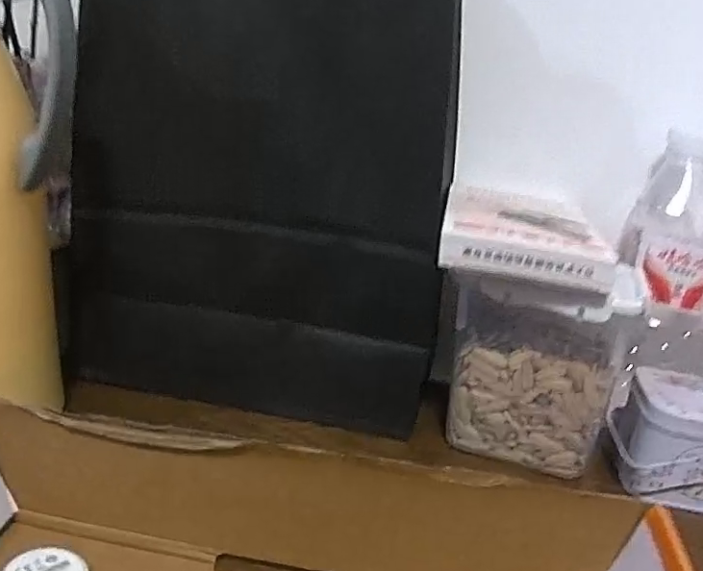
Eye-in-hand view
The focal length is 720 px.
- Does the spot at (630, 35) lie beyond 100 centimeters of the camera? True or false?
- False
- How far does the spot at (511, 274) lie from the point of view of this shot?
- 38.4 centimeters
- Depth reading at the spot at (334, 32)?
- 41.8 centimeters
